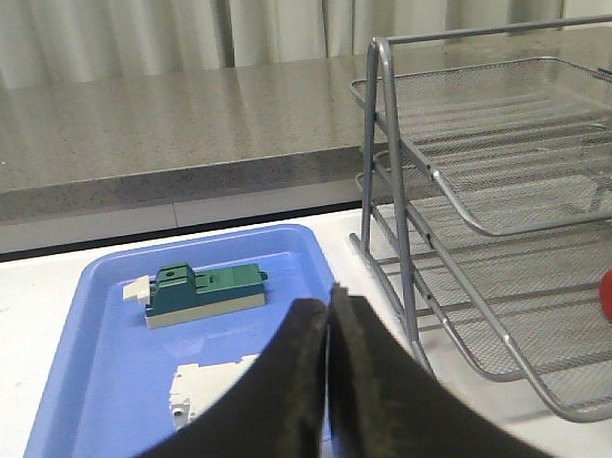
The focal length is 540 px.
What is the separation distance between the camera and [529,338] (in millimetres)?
479

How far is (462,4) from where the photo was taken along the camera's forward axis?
1316 millimetres

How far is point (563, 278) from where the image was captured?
53.9 cm

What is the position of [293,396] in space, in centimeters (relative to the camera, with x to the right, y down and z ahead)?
(-0.2, 2.4, 8.1)

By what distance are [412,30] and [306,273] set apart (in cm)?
91.3

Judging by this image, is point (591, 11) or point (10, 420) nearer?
point (10, 420)

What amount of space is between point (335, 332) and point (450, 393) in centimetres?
3.3

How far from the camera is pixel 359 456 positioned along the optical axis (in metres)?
0.074

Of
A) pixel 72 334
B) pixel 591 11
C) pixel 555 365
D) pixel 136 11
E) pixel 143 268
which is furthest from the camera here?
pixel 591 11

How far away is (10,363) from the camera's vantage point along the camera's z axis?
21.19 inches

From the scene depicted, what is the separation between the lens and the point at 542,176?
0.432 metres

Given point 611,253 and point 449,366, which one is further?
point 611,253

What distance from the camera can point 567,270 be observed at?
0.552 m

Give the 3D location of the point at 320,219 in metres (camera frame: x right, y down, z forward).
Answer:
(0.020, -0.014, 0.745)

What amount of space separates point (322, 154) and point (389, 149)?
0.277m

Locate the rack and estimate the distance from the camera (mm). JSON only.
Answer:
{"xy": [548, 226], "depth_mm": 360}

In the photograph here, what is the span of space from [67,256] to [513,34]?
1.061 metres

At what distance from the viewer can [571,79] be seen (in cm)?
61.4
